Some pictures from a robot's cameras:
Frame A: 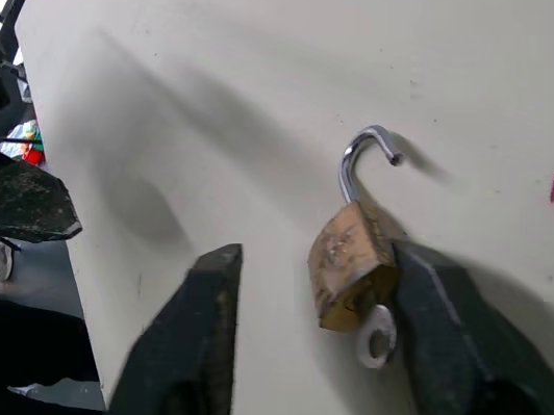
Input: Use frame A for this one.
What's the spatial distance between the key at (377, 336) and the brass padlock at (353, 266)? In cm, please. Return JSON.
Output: {"value_cm": 1.7}
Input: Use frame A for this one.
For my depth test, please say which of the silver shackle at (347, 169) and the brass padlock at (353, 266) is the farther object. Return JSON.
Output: {"value": "silver shackle"}
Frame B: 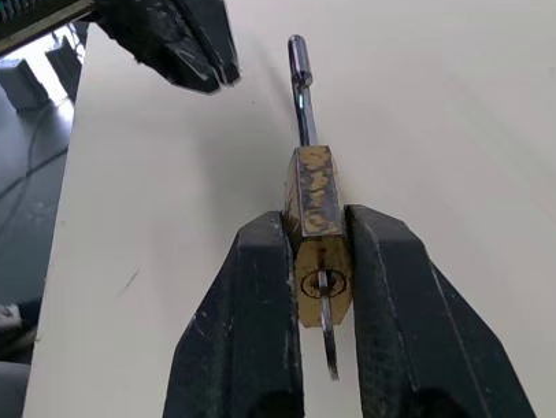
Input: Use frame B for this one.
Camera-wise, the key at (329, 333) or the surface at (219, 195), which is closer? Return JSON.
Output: {"value": "key at (329, 333)"}
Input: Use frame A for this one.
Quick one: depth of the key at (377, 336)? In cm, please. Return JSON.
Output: {"value_cm": 9.5}
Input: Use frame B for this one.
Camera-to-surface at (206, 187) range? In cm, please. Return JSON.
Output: {"value_cm": 25.8}
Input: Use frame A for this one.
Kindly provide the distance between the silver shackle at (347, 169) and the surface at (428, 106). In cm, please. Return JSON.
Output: {"value_cm": 2.8}
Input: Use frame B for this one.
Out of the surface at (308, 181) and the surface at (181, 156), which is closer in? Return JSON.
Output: {"value": "surface at (308, 181)"}
